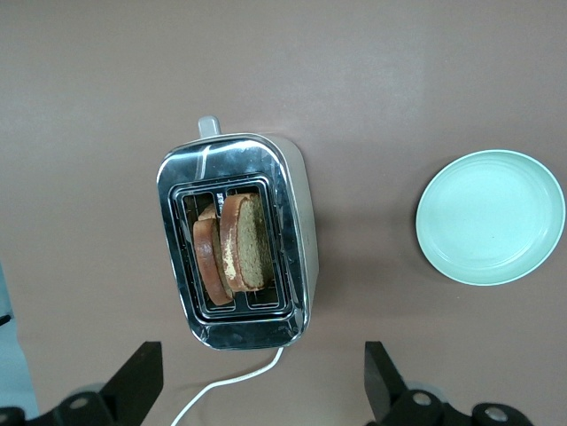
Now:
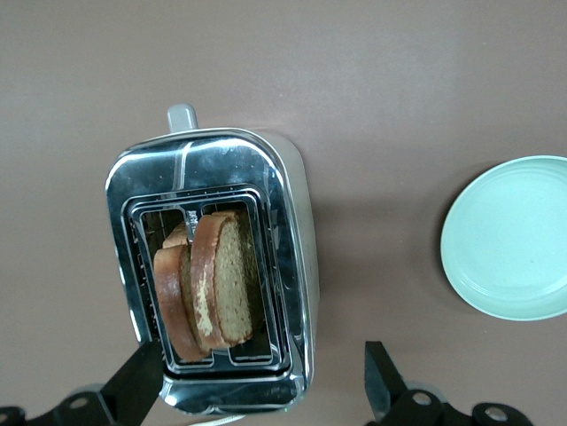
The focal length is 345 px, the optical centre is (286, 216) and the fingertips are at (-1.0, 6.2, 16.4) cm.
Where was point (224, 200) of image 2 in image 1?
[242, 185]
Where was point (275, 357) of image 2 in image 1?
[281, 302]
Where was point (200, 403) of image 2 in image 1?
[226, 340]
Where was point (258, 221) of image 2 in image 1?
[267, 200]
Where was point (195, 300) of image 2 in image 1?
[223, 253]
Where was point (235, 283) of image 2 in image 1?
[251, 246]
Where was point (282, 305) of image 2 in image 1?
[285, 263]
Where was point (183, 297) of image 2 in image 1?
[214, 254]
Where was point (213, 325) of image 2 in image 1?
[236, 271]
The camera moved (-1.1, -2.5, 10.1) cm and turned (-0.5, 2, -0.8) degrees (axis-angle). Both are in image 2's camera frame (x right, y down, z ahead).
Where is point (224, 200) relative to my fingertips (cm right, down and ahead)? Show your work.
Match in image 1: (242, 185)
Lens distortion: small
Without the rotation = (242, 185) rotated by (0.5, -2, 0.8) degrees = (230, 181)
Disparity in y = 181 - 200 = -19 px
Pixels from centre = 181 - 216 = -35 px
Depth = (focal length * move down - pixels from centre * move ahead) / disparity = (345 * (-2.5) - (-35) * 10.1) / (-19) = (-862.5 - (-353.5)) / (-19) = -509 / (-19) = 26.8 cm
Right of the camera = (x - centre x) * depth / focal length = (224 - 286) * 26.8 / 345 = -4.8 cm
Down from the camera = (y - centre y) * depth / focal length = (200 - 216) * 26.8 / 345 = -1.2 cm
From the fingertips = (right, down, depth) - fingertips = (-4.8, -1.2, 26.8) - (-1.0, 6.2, 16.4) = (-3.8, -7.4, 10.4) cm
Would closing now pinch that exact spot? no
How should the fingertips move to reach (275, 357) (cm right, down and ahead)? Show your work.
Match in image 1: (281, 302)
Lens distortion: small
Without the rotation = (281, 302) rotated by (0.5, -2, 0.8) degrees = (268, 299)
Disparity in y = 299 - 357 = -58 px
Pixels from centre = 299 - 216 = 83 px
Depth = (focal length * move down - pixels from centre * move ahead) / disparity = (345 * (-2.5) - 83 * 10.1) / (-58) = (-862.5 - 838.3) / (-58) = -1700.8 / (-58) = 29.3 cm
Right of the camera = (x - centre x) * depth / focal length = (275 - 286) * 29.3 / 345 = -0.9 cm
Down from the camera = (y - centre y) * depth / focal length = (357 - 216) * 29.3 / 345 = 12.0 cm
From the fingertips = (right, down, depth) - fingertips = (-0.9, 12.0, 29.3) - (-1.0, 6.2, 16.4) = (0.1, 5.8, 12.9) cm
Would closing now pinch that exact spot? no
